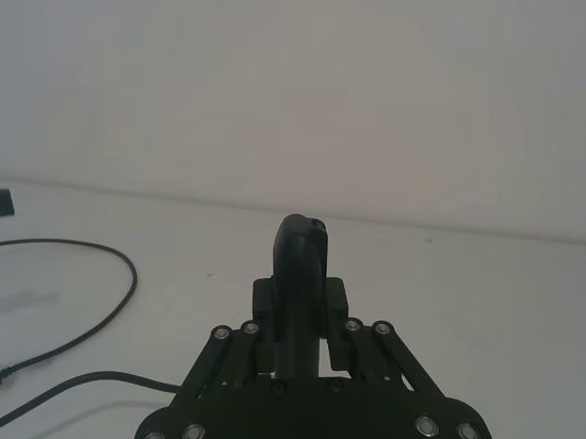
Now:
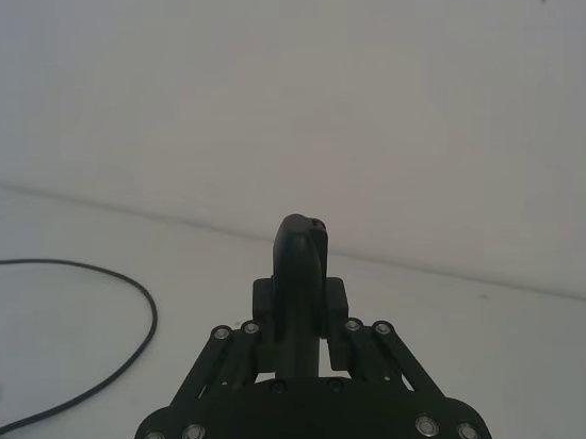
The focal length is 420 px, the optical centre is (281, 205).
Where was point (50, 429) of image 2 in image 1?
[43, 375]
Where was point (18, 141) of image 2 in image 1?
out of view
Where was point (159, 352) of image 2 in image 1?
[140, 307]
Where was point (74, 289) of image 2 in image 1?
[56, 259]
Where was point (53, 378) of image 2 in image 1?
[43, 334]
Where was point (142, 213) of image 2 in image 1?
[118, 191]
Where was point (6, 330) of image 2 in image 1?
out of view
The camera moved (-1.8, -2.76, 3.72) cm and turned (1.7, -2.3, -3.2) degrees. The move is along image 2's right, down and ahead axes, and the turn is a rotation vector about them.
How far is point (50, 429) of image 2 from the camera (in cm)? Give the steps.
Same point in image 1: (43, 375)
Lens distortion: small
Corrected for the turn = (43, 375) rotated by (-1.7, 2.3, 3.2) degrees = (53, 373)
Parallax in y = 373 - 429 = -56 px
Pixels from centre = 373 - 205 = 168 px
Depth = (focal length × move down - pixels from centre × move ahead) / parallax = (420 × (-2.76) - 168 × 3.72) / (-56) = (-1159.2 - 624.96) / (-56) = -1784.16 / (-56) = 31.9 cm
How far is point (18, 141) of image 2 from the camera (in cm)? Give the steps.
Same point in image 1: out of view, so can't triangulate
Depth ≈ 60.0 cm
